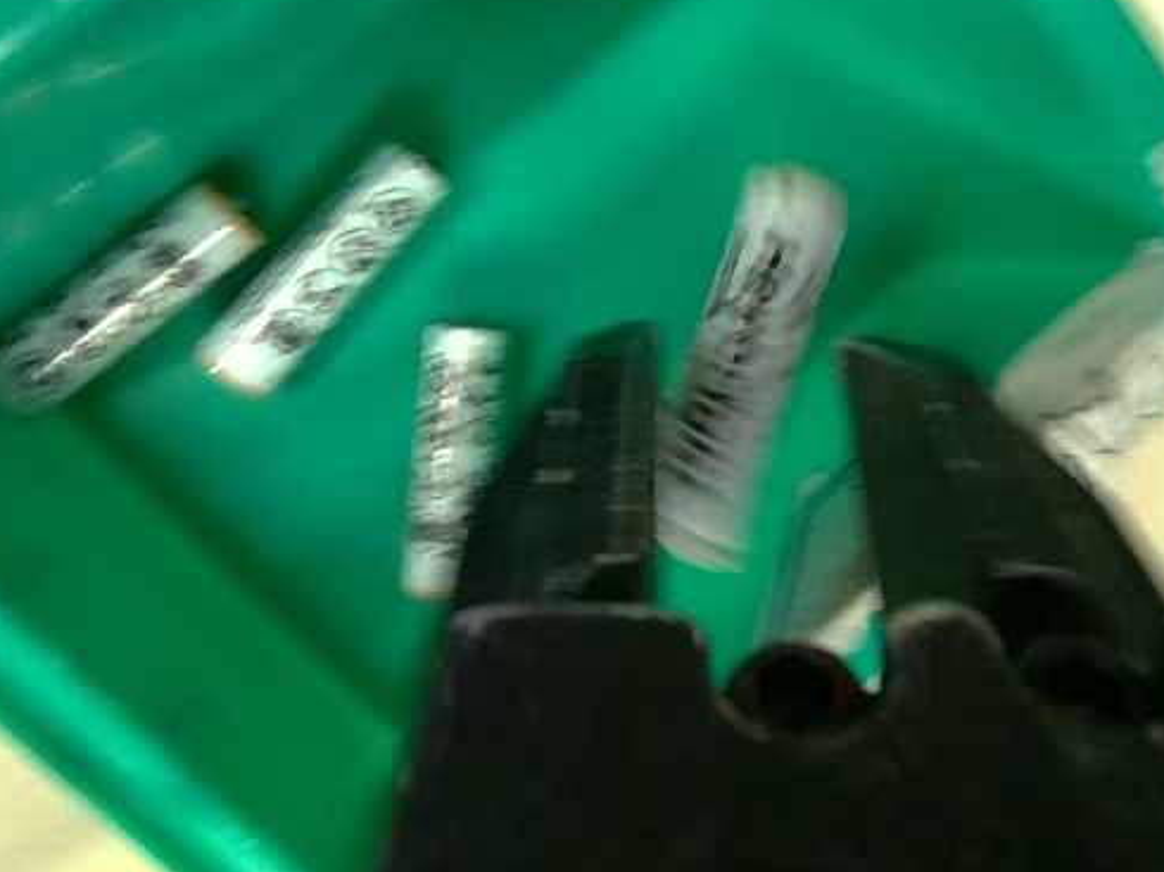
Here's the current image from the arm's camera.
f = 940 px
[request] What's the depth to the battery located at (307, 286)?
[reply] Measured from the camera, the battery located at (307, 286) is 0.145 m away.
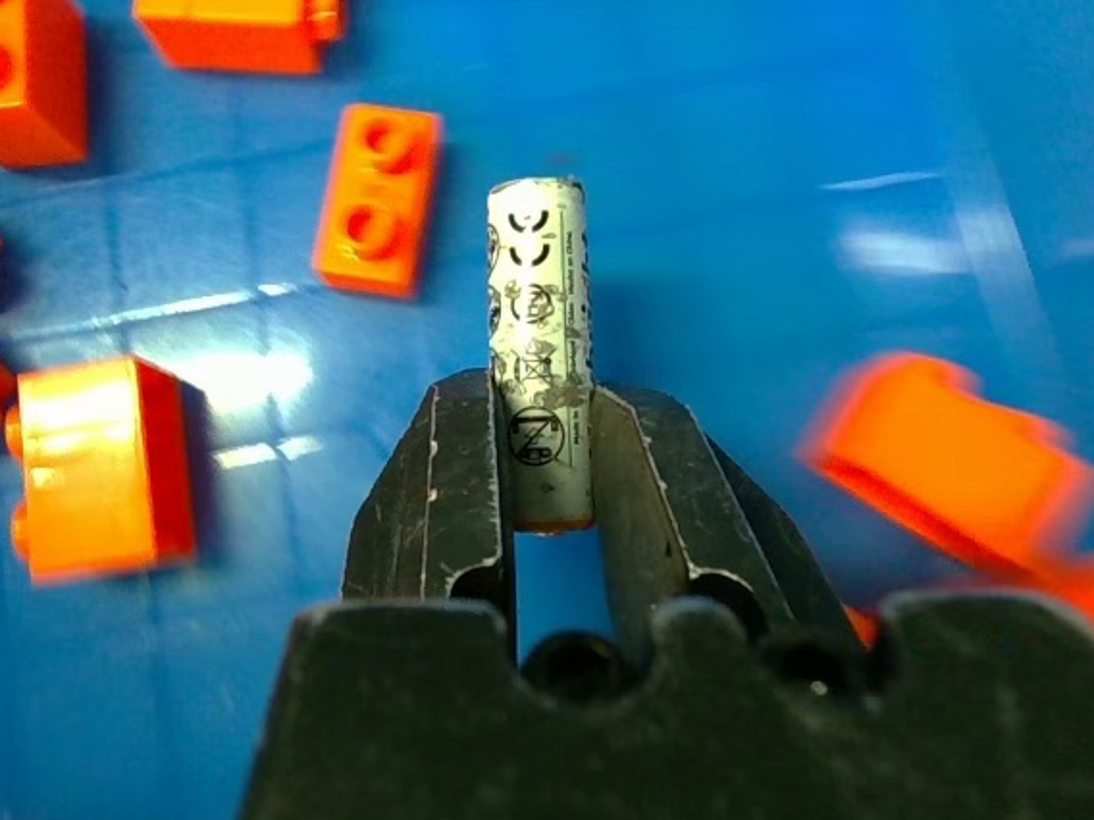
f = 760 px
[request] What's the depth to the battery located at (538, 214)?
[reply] Measured from the camera, the battery located at (538, 214) is 0.109 m away.
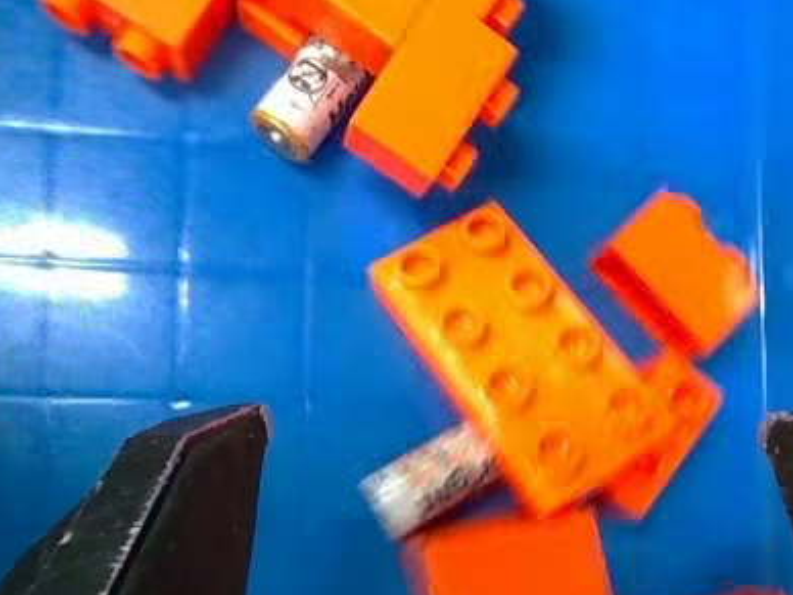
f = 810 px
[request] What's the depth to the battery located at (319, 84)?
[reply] Measured from the camera, the battery located at (319, 84) is 0.142 m away.
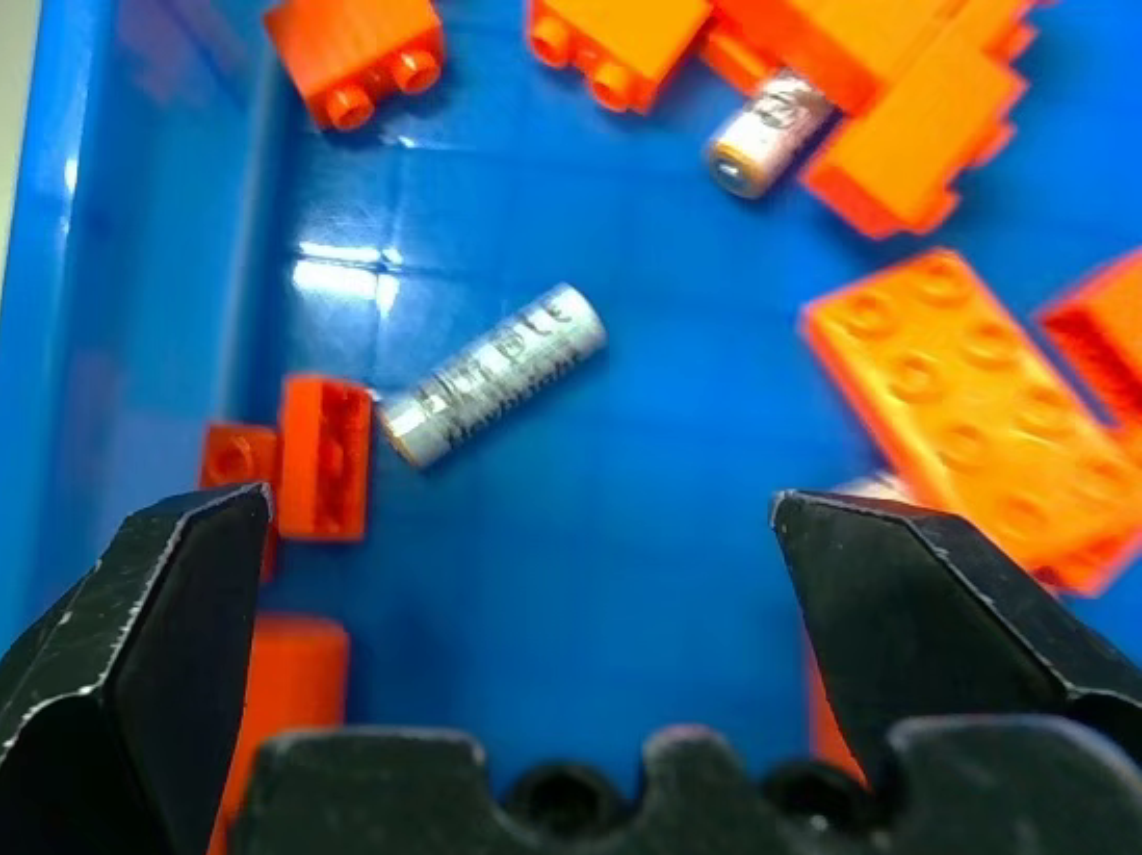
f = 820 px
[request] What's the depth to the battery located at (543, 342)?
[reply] Measured from the camera, the battery located at (543, 342) is 0.145 m away.
